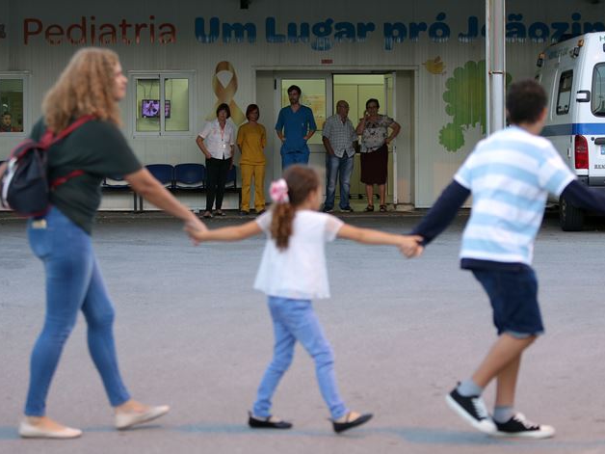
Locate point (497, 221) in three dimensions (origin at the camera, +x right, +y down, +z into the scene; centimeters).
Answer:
(84, -2, 542)

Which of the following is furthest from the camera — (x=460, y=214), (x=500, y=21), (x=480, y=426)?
(x=460, y=214)

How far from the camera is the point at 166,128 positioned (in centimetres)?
2203

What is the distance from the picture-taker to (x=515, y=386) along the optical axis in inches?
245

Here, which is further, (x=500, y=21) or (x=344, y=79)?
(x=344, y=79)

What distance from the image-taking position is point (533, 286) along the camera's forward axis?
5.39 m

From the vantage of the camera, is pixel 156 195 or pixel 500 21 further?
pixel 500 21

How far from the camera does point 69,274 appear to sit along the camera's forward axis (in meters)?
5.61

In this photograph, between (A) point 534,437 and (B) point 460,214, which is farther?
(B) point 460,214

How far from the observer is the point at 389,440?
5.66 meters

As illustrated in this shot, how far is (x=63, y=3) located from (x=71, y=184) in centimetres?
1682

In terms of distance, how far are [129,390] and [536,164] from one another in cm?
264

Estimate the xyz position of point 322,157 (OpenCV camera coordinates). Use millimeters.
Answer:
(348, -1220, 22249)

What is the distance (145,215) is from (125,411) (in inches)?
603

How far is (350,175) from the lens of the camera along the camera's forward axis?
71.1 feet

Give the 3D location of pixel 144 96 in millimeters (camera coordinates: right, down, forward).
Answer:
(-2725, -2251, 21992)

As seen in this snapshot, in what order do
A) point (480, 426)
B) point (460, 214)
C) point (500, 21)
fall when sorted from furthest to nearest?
point (460, 214) > point (500, 21) > point (480, 426)

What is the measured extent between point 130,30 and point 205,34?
4.24 ft

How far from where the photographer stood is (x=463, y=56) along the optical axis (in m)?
21.9

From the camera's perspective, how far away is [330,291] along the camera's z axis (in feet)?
35.3

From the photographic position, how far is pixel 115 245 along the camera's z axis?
15437 millimetres

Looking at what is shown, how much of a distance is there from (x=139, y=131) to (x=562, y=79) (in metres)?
7.77

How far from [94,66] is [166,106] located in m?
16.4
